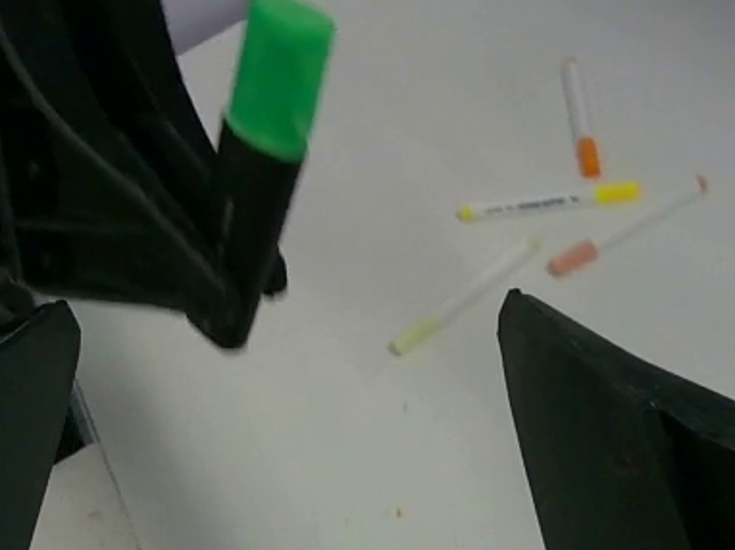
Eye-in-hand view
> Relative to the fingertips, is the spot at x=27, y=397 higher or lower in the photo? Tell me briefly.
The spot at x=27, y=397 is lower in the photo.
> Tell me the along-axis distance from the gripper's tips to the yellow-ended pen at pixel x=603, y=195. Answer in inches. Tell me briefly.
10.4 inches in the pointing direction.
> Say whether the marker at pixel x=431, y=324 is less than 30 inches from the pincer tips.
Yes
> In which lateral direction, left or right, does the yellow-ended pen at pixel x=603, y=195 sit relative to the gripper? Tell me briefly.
The answer is right.
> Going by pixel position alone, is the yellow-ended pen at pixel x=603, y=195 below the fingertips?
No.
